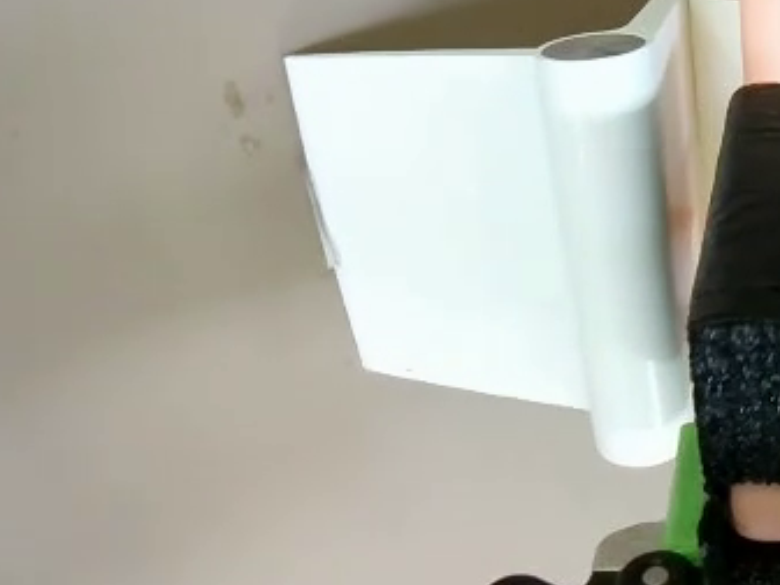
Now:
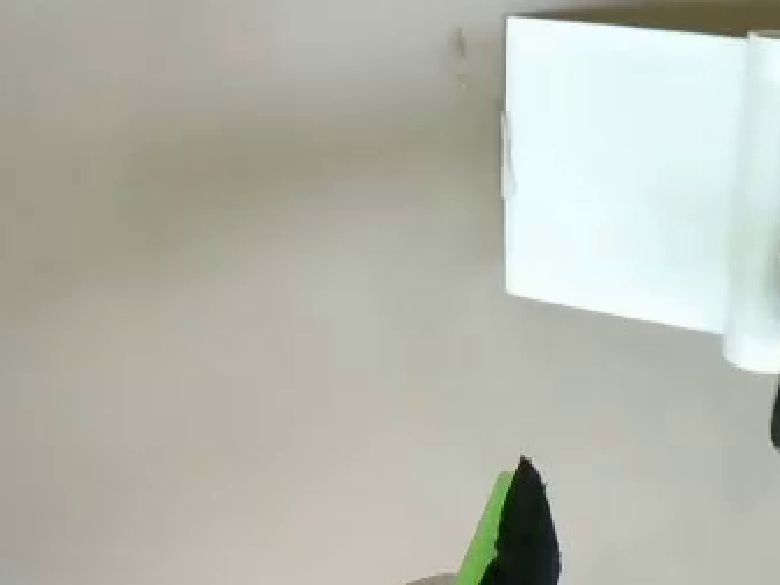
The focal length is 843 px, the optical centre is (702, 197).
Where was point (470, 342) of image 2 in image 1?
[339, 420]
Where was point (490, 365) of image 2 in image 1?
[370, 440]
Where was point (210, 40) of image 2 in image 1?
out of view
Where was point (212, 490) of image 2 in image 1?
out of view
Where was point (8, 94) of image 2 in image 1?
out of view
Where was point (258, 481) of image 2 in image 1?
[161, 580]
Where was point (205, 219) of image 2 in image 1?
[25, 340]
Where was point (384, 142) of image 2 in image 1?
[182, 228]
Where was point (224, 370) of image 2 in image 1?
[91, 482]
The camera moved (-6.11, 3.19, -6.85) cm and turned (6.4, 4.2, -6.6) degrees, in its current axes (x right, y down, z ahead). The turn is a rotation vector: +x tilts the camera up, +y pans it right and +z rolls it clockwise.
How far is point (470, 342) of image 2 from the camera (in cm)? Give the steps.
Same point in image 1: (339, 420)
Lens distortion: too large to triangulate
Estimated depth ≈ 30.7 cm
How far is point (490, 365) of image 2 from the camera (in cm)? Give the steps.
Same point in image 1: (370, 440)
Lens distortion: too large to triangulate
Estimated depth ≈ 31.5 cm
